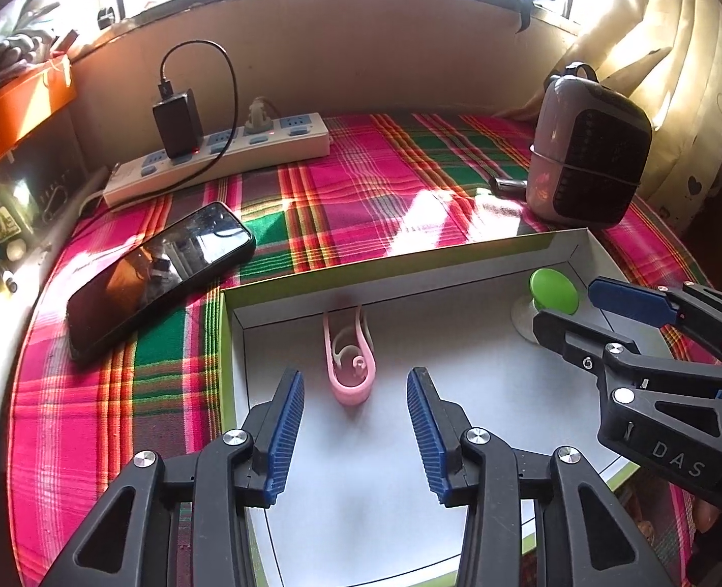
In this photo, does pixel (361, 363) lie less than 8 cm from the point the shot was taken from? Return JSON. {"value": false}
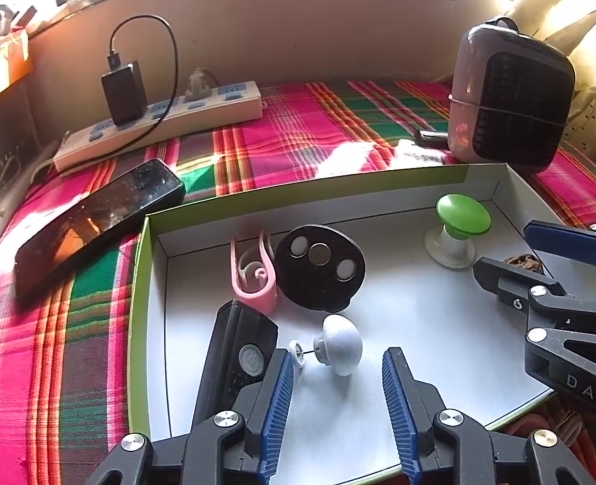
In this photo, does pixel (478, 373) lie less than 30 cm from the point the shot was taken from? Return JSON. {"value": true}
